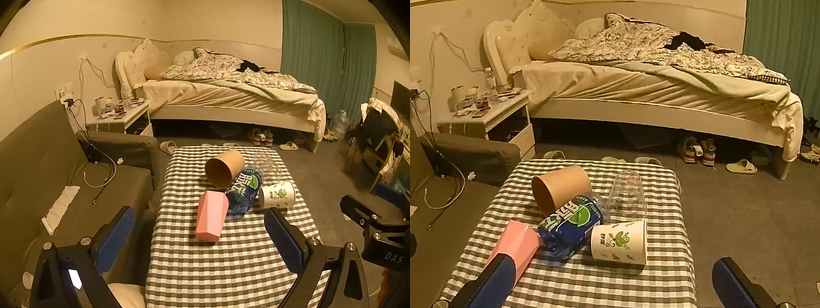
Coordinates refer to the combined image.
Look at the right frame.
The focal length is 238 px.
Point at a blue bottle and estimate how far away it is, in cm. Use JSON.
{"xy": [573, 225], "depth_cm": 35.1}
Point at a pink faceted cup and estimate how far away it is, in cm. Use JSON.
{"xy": [517, 244], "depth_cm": 32.4}
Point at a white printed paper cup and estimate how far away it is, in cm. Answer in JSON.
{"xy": [621, 241], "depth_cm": 33.1}
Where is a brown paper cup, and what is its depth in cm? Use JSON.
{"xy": [562, 187], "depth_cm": 40.0}
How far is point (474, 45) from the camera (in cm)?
113.1
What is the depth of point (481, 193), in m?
0.804
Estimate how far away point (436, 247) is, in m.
0.595
